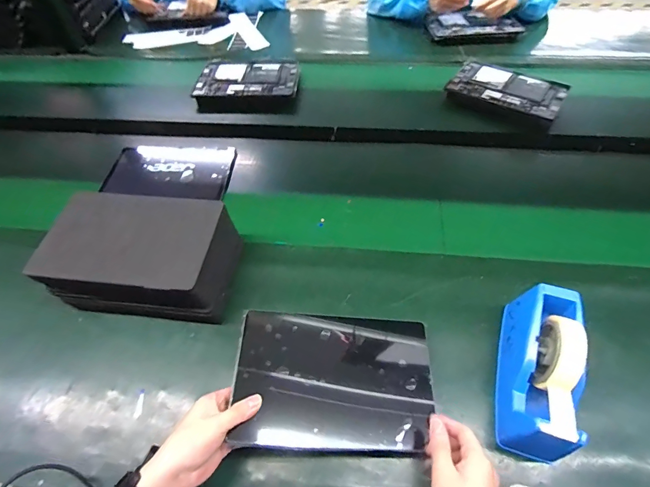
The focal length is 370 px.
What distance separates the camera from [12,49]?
119.5cm

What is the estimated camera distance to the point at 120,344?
55.6 centimetres

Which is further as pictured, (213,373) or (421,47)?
(421,47)

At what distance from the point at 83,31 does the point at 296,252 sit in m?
1.05

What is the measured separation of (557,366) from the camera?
0.41 meters

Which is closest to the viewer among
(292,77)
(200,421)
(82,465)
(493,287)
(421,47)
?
(200,421)

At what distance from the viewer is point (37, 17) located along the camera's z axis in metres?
1.12

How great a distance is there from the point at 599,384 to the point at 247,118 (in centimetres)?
85.9

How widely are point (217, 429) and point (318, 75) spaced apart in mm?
849

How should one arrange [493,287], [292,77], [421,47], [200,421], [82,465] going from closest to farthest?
[200,421] < [82,465] < [493,287] < [292,77] < [421,47]

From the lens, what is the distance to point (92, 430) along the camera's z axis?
48.9 cm

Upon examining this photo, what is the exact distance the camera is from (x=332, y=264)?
0.61 metres

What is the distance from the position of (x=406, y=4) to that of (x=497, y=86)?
0.43 m

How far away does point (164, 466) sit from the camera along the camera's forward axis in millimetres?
374

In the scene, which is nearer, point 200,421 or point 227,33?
point 200,421

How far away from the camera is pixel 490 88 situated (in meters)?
0.87

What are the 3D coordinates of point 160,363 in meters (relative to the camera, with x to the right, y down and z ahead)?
(-0.239, 0.176, 0.529)

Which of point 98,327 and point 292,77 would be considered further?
point 292,77

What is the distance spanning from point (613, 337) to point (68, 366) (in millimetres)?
793

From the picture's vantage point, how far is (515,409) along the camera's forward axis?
1.408 ft

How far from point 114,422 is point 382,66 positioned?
979 mm

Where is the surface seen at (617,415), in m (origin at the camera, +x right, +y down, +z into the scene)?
(0.374, 0.220, 0.456)

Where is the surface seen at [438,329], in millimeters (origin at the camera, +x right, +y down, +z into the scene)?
(167, 127, 532)
